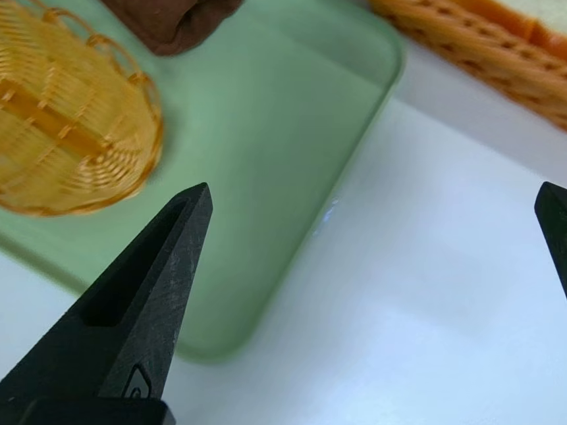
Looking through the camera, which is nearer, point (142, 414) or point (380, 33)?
point (142, 414)

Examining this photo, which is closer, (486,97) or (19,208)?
(19,208)

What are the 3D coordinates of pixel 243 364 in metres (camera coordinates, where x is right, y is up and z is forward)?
(-0.025, -0.099, 0.280)

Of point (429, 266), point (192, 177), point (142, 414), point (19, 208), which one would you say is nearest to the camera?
point (142, 414)

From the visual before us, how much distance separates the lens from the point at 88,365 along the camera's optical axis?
69 mm

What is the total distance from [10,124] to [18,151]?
0.065 feet

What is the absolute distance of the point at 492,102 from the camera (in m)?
0.296

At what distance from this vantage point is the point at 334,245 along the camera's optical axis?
28.8 cm

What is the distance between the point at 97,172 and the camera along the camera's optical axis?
0.296 meters

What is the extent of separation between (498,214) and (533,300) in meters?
0.064

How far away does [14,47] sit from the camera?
11.57 inches

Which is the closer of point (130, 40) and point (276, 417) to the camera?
point (276, 417)

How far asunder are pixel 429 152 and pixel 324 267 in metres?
0.110

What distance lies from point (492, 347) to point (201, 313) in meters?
0.194

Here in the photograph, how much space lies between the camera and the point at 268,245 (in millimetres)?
291

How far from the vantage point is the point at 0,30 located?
0.286 m

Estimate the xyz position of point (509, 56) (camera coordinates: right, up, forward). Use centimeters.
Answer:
(11.9, 8.2, 21.2)

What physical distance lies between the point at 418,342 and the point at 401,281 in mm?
42

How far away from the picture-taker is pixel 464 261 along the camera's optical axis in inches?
11.00

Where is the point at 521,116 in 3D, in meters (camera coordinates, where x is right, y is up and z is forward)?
(0.174, 0.071, 0.293)

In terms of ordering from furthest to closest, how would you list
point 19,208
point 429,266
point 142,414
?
point 429,266
point 19,208
point 142,414

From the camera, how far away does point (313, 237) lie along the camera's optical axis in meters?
0.290

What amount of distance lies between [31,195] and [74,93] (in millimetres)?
73
